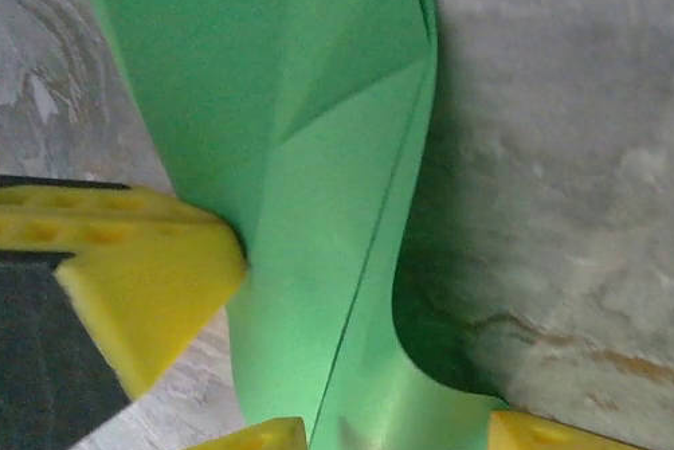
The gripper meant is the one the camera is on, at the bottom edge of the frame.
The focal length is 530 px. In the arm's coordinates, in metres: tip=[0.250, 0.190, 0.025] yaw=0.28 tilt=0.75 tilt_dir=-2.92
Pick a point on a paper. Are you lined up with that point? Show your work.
Paper: at (310, 120)
Spot straight below the gripper: (414, 426)
Error right in the picture ≈ -0.030 m
Error up in the picture ≈ 0.052 m
Picture right, in the arm's axes = (cos(yaw), sin(yaw)) = (cos(0.28), sin(0.28)) = (0.961, 0.276)
Picture up, in the arm's axes = (-sin(yaw), cos(yaw)) = (-0.276, 0.961)
Move = error right × picture right + error up × picture up = -0.030 × (0.961, 0.276) + 0.052 × (-0.276, 0.961) = (-0.043, 0.042) m
Goal = tip + move = (0.250, 0.190) + (-0.043, 0.042) = (0.207, 0.232) m
Length of the move = √((-0.043)² + 0.042²) = 0.060 m
Lined up (within 0.02 m)? 0.060 ≥ 0.02, so no
